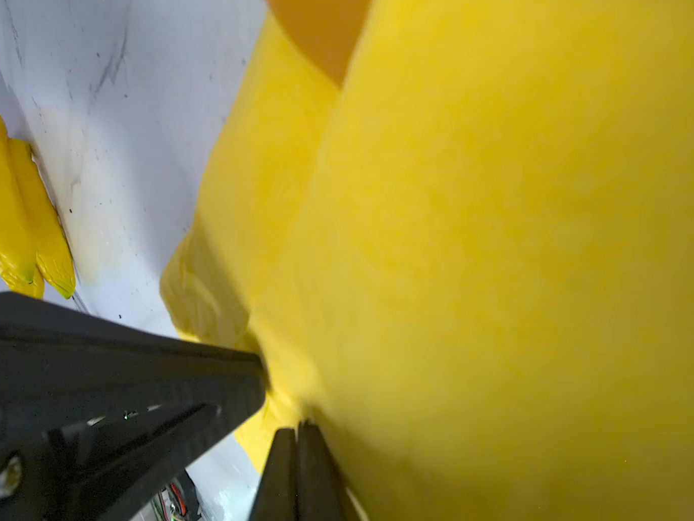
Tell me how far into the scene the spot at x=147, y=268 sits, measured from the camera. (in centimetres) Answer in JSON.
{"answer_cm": 16.5}
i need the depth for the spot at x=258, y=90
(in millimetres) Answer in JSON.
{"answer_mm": 67}
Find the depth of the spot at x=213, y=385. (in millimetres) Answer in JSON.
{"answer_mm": 92}
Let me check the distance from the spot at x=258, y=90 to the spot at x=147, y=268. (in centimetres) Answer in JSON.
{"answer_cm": 13.6}
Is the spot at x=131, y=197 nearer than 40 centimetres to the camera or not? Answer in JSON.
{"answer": true}
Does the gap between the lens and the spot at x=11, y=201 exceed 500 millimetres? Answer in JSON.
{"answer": false}
